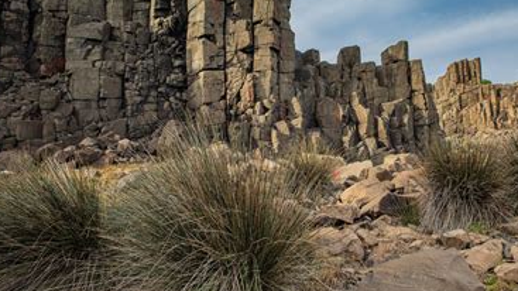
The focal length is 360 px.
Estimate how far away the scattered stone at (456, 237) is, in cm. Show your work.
Endpoints: (439, 239), (470, 239)
True span: about 30.4 cm
Span in pixels = 470 - 439 = 31 px
Depth = focal length * true span / span in pixels = 360 * 30.4 / 31 = 353.0 cm
